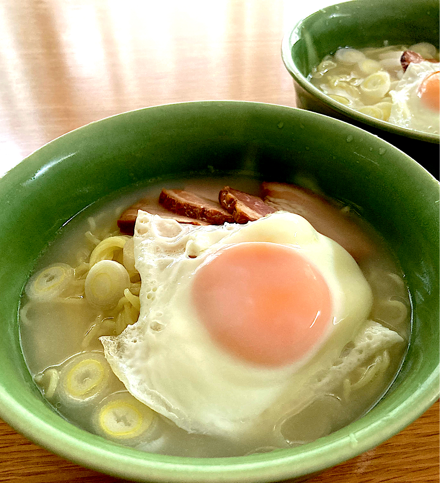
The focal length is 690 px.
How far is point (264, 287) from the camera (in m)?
0.217
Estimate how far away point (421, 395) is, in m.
0.176
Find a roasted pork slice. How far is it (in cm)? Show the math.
Location: (319, 216)
Endpoints: (262, 183), (374, 250)
Apparent size = √((374 − 262)² + (250 − 183)²) = 131 px
True size ≈ 5.0 cm
Distance = focal length × true size / apparent size = 690 × 5.0 / 131 = 26.3 cm
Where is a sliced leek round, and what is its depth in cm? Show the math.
Location: (123, 417)
Endpoints: (94, 415), (156, 419)
Apparent size = √((156 − 94)² + (419 − 415)²) = 62 px
True size ≈ 1.9 cm
Distance = focal length × true size / apparent size = 690 × 1.9 / 62 = 21.1 cm
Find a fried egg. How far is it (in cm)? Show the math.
Location: (235, 319)
Endpoints: (115, 372), (356, 266)
Apparent size = √((356 − 115)² + (372 − 266)²) = 263 px
True size ≈ 8.4 cm
Distance = focal length × true size / apparent size = 690 × 8.4 / 263 = 22.0 cm
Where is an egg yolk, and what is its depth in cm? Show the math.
Location: (262, 302)
Endpoints: (195, 273), (325, 329)
Apparent size = √((325 − 195)² + (329 − 273)²) = 142 px
True size ≈ 4.5 cm
Distance = focal length × true size / apparent size = 690 × 4.5 / 142 = 21.9 cm
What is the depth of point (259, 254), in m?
0.224
